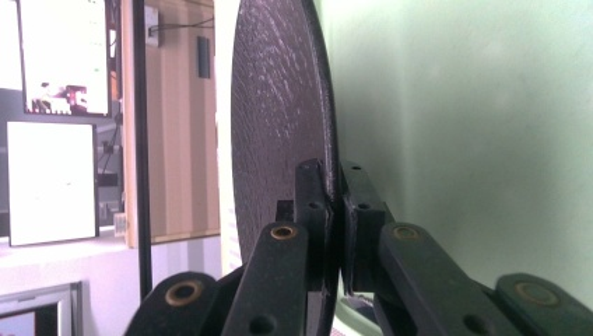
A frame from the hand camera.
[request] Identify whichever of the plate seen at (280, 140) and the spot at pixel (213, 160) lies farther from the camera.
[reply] The spot at pixel (213, 160) is farther.
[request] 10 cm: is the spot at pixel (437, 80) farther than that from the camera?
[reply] Yes
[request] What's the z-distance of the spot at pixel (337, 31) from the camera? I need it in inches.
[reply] 9.9 in.
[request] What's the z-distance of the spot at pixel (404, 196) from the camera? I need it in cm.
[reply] I'd say 19.8 cm.
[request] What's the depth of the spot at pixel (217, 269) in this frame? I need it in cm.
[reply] It's 152.0 cm away.
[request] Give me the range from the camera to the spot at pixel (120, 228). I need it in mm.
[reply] I'd estimate 1347 mm.
